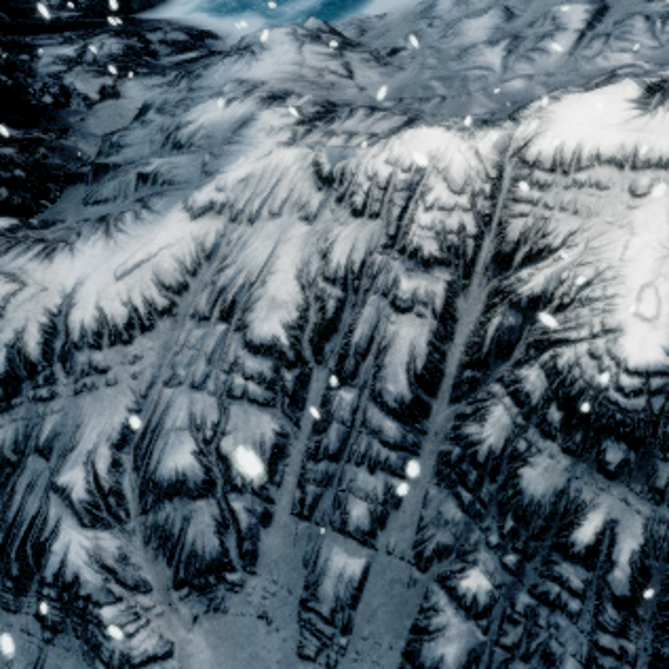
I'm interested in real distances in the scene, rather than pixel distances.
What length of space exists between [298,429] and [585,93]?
2285mm

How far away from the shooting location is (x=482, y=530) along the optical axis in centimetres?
305

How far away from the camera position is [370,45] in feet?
21.8

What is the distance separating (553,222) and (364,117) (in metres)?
1.86

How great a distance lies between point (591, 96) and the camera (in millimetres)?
3358

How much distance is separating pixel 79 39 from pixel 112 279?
4.73 metres

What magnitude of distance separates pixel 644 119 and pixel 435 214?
1074mm

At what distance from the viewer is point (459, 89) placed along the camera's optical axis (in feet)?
16.8

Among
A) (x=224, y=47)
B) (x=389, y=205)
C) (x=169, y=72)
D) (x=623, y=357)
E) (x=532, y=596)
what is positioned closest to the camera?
(x=623, y=357)

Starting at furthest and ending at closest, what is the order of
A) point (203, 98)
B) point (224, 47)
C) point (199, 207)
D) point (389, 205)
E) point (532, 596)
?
point (224, 47)
point (203, 98)
point (199, 207)
point (389, 205)
point (532, 596)

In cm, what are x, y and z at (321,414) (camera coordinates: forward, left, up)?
(361, 6, -42)

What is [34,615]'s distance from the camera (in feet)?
12.7

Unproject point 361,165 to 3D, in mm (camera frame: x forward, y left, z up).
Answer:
(3781, -158, 956)

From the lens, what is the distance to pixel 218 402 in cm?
380

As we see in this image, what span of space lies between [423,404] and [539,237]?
0.98 meters

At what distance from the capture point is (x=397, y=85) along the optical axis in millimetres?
5585

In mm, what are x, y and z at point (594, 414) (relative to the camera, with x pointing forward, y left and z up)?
(2711, -1047, -319)

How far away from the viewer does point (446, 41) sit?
20.1 ft

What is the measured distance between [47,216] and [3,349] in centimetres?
203

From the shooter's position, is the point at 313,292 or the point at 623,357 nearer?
the point at 623,357

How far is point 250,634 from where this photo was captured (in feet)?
11.6

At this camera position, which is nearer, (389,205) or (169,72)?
(389,205)

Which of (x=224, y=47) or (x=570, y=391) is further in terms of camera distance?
(x=224, y=47)
